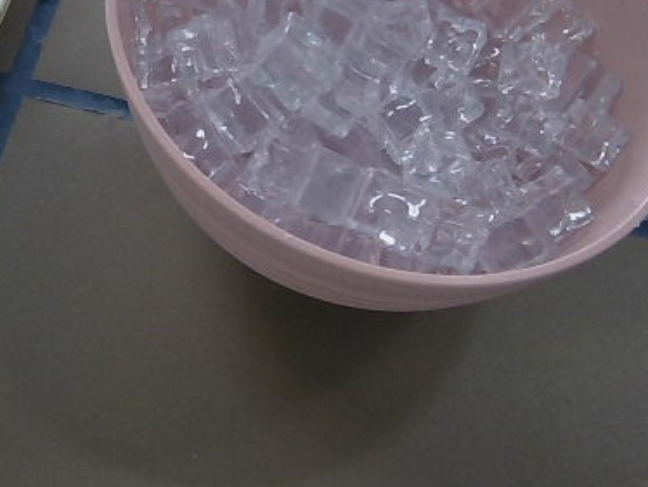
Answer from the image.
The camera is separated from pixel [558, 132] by 12.3 inches.
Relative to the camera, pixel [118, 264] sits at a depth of 12.3 inches.
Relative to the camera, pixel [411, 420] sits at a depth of 12.4 inches.
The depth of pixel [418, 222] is 11.0 inches.
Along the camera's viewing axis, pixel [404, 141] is 11.8 inches out.
